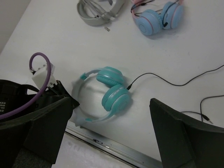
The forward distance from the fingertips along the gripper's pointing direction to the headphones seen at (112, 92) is 14.5 cm.
